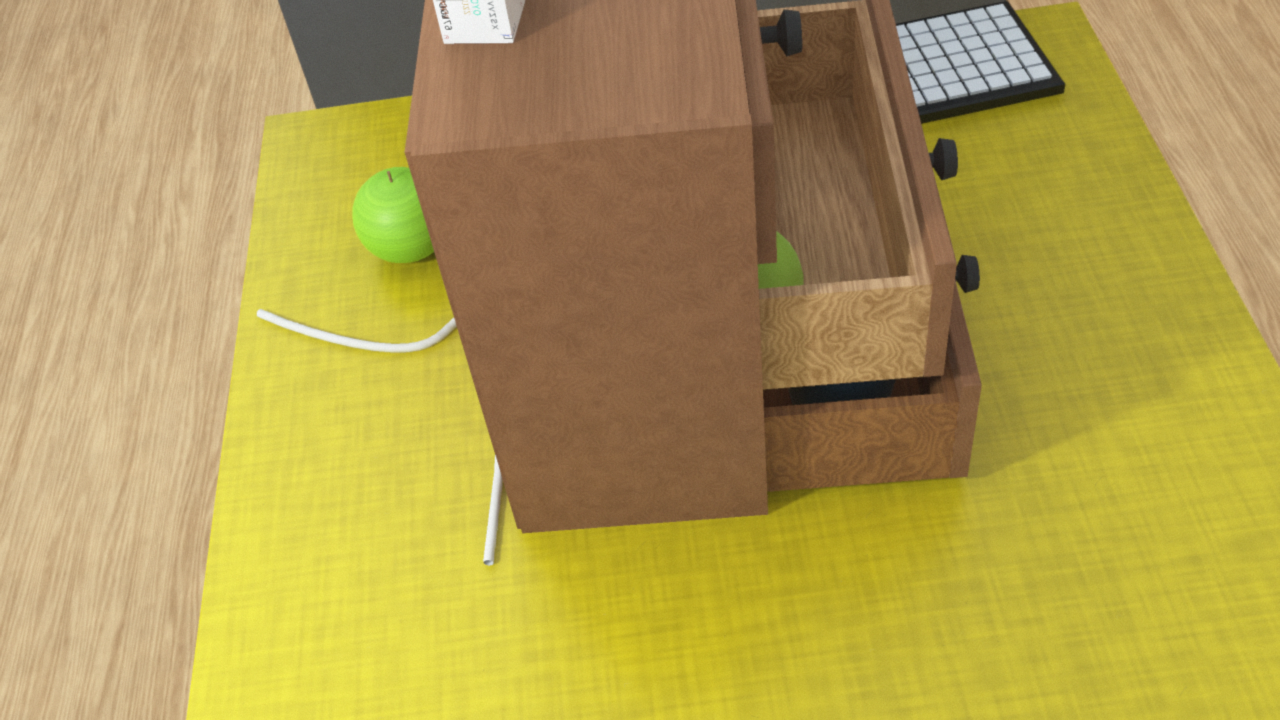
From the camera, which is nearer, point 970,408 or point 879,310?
point 879,310

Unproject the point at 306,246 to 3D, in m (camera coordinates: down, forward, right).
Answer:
(-0.096, 1.133, -0.283)

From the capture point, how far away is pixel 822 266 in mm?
891

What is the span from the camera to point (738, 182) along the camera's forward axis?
0.683m

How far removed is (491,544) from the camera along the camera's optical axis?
911mm

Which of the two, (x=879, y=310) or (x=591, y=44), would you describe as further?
(x=879, y=310)

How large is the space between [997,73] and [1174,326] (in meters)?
0.303

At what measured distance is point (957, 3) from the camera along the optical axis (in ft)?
4.930

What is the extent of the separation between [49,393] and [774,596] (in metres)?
1.570

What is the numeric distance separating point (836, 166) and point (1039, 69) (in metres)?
0.318

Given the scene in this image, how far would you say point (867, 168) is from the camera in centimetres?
94.9

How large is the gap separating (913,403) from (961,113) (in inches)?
15.95

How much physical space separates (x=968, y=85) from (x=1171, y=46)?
1.399m

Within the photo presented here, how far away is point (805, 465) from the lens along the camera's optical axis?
89.3cm

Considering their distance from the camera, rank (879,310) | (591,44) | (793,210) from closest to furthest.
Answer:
(591,44) < (879,310) < (793,210)

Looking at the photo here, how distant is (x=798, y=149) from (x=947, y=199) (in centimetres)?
18.7

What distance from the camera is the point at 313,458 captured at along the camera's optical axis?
3.223 ft

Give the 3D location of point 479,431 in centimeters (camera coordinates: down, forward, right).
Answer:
(5.3, 98.4, -11.8)

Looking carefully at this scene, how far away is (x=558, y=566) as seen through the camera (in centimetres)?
90.2

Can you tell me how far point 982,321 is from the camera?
1.006 m

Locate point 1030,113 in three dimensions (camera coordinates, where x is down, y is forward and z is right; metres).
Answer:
(-0.213, 1.154, 0.338)

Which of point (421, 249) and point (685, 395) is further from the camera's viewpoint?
point (421, 249)

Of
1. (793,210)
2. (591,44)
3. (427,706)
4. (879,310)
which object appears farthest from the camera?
(793,210)
